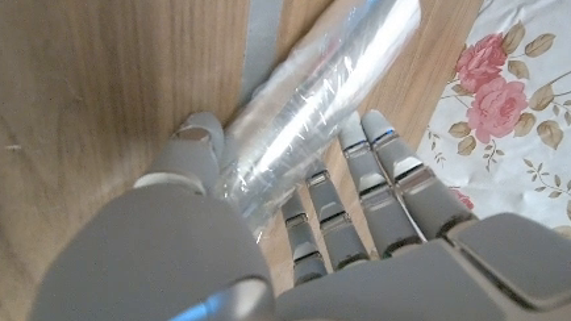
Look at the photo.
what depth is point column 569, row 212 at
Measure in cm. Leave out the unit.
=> 28.1
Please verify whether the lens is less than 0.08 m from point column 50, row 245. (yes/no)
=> No.
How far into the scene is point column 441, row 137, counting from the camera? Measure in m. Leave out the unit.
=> 0.379
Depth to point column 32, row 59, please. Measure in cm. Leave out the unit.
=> 10.2
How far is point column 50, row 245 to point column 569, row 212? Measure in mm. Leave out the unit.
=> 428
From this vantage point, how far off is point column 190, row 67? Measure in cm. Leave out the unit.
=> 13.5
